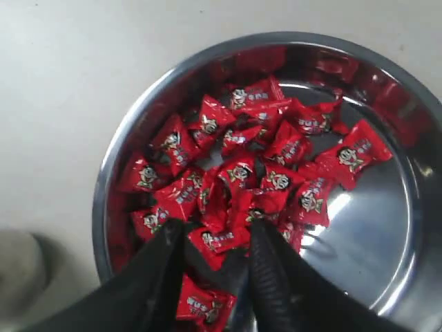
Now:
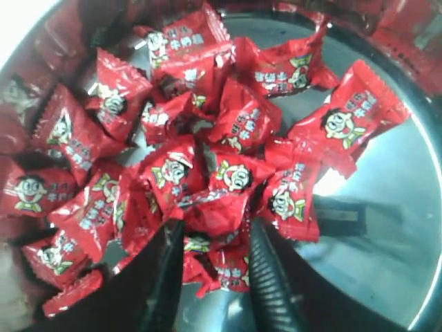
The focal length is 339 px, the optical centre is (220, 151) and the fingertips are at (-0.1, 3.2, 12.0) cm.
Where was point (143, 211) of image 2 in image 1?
[218, 196]
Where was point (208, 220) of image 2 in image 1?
[262, 204]
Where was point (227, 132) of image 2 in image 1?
[277, 153]
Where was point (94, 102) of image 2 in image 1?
[194, 126]
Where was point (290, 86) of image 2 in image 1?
[319, 129]
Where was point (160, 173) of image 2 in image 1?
[232, 173]
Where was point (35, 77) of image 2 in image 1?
[162, 105]
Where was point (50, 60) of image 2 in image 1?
[173, 97]
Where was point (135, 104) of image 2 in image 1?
[223, 129]
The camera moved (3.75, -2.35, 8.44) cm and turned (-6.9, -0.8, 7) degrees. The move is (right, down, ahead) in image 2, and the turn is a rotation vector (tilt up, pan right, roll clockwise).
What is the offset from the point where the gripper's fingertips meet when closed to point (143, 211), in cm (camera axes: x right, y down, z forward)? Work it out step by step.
In image 1: (218, 196)
Lens distortion: small
Corrected for the turn = (218, 196) rotated by (6.9, 0.8, -7) degrees = (226, 155)
Disparity in x = 226 − 143 = 83 px
Pixels from centre = 226 − 220 = 6 px
Depth = (focal length × move right − pixels from centre × move ahead) ÷ disparity = (339 × 3.75 − 6 × 8.44) ÷ 83 = (1271.25 − 50.64) ÷ 83 = 1220.61 ÷ 83 = 14.7 cm
Right of the camera = (x − centre x) × depth ÷ focal length = (143 − 220) × 14.7 ÷ 339 = -3.3 cm
Down from the camera = (y − centre y) × depth ÷ focal length = (211 − 151) × 14.7 ÷ 339 = 2.6 cm
From the fingertips = (right, down, depth) − fingertips = (-3.3, 2.6, 14.7) − (-0.1, 3.2, 12.0) = (-3.2, -0.6, 2.7) cm
Between the fingers? no
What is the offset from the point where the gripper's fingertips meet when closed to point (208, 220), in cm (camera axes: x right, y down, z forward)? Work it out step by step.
In image 1: (262, 204)
Lens distortion: small
Corrected for the turn = (262, 204) rotated by (6.9, 0.8, -7) degrees = (270, 157)
Disparity in y = 157 − 220 = -63 px
Pixels from centre = 157 − 151 = 6 px
Depth = (focal length × move down − pixels from centre × move ahead) ÷ disparity = (339 × (-2.35) − 6 × 8.44) ÷ (-63) = (-796.65 − 50.64) ÷ (-63) = -847.29 ÷ (-63) = 13.4 cm
Right of the camera = (x − centre x) × depth ÷ focal length = (208 − 220) × 13.4 ÷ 339 = -0.5 cm
Down from the camera = (y − centre y) × depth ÷ focal length = (220 − 151) × 13.4 ÷ 339 = 2.7 cm
From the fingertips = (right, down, depth) − fingertips = (-0.5, 2.7, 13.4) − (-0.1, 3.2, 12.0) = (-0.4, -0.5, 1.4) cm
Between the fingers? no
